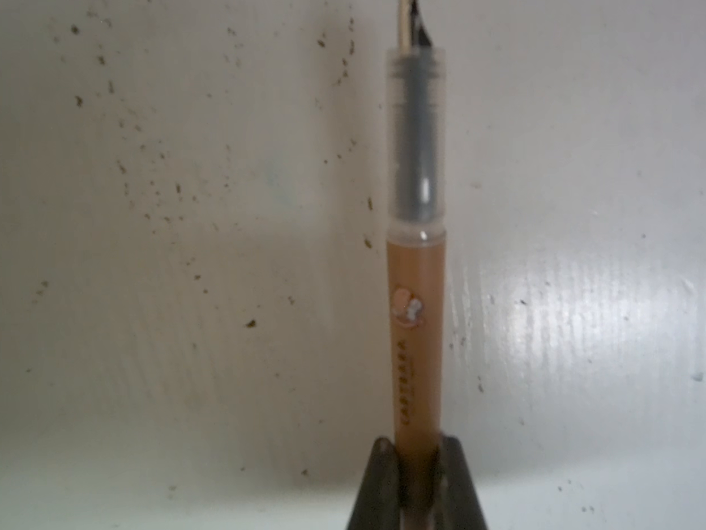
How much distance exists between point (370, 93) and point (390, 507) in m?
0.082

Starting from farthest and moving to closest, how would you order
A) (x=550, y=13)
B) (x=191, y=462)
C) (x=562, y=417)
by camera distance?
(x=191, y=462), (x=562, y=417), (x=550, y=13)

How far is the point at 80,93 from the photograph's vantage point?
10.1cm

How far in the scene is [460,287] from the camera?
97mm

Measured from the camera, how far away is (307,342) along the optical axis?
0.108 meters

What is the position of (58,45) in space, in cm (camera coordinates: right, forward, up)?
(-6.7, 10.0, 4.8)

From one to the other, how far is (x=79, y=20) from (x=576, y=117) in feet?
0.388

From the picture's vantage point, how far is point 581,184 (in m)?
0.085

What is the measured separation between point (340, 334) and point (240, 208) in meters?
0.040

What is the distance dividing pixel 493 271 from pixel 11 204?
0.123m

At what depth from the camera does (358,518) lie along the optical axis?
0.230 ft

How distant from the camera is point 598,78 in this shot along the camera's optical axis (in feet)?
0.258

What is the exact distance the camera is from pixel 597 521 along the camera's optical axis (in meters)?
0.106

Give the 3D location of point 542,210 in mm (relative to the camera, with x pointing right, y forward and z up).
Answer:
(48, 88, 13)

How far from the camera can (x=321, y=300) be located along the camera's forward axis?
4.11 inches

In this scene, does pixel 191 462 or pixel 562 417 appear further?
pixel 191 462

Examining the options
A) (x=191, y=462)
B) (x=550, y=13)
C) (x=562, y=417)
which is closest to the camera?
(x=550, y=13)

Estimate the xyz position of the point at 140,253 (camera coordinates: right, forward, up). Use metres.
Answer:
(-0.053, 0.109, 0.003)

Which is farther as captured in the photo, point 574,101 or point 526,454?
point 526,454

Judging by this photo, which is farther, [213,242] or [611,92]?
[213,242]

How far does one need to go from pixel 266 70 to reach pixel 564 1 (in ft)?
0.233

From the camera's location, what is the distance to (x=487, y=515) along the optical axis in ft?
0.367

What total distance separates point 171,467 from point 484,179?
0.117 meters
